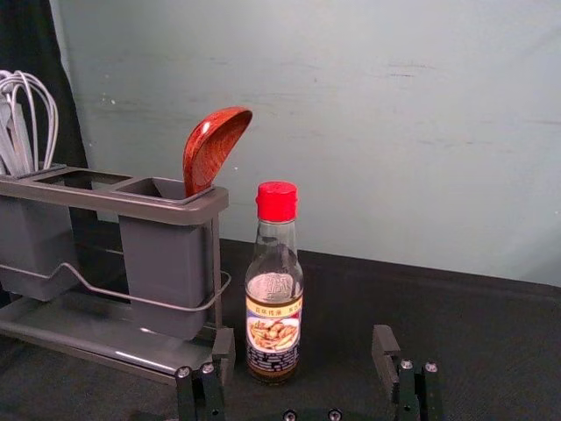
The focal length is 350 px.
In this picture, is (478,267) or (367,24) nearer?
(367,24)

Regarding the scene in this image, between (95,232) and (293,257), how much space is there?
428 mm

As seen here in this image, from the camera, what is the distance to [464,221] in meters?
0.758

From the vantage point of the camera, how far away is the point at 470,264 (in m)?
0.789

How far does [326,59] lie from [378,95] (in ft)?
0.425

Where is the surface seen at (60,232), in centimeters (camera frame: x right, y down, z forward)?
(-20.2, 2.0, 31.5)

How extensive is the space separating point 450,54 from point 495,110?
0.460ft

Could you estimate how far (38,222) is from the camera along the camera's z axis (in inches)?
11.52

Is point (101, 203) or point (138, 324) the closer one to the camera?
point (101, 203)

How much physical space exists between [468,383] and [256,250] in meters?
0.229

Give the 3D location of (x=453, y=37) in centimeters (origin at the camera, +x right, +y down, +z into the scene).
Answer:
(32.6, -32.7, 64.2)

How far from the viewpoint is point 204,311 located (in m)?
0.287

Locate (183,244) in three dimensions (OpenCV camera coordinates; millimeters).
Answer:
(-68, 23, 244)

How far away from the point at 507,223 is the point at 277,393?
0.677m

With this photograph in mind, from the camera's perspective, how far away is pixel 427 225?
30.73 inches

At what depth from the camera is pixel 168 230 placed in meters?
0.242

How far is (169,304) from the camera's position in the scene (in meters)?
0.267

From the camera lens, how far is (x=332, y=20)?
68.0cm

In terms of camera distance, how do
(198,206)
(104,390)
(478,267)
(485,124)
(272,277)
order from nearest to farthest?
1. (198,206)
2. (272,277)
3. (104,390)
4. (485,124)
5. (478,267)

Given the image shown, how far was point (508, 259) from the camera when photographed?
76.3 centimetres

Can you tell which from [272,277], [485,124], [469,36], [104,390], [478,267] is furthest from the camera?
[478,267]

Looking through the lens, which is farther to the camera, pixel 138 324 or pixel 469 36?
pixel 469 36
